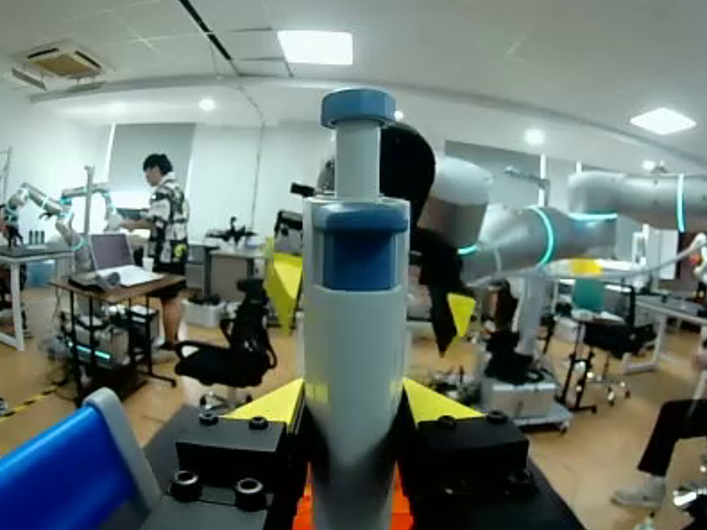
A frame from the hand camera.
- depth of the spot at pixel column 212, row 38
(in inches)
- About 102.4 inches.
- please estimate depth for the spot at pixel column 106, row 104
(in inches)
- About 152.2 inches.
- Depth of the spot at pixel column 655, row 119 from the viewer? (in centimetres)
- About 283.6 centimetres.
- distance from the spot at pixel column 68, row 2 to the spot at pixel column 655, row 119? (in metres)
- About 5.393 metres.
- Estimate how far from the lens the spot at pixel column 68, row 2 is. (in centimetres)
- About 162.3 centimetres.
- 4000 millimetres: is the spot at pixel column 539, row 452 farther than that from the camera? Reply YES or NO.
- NO.
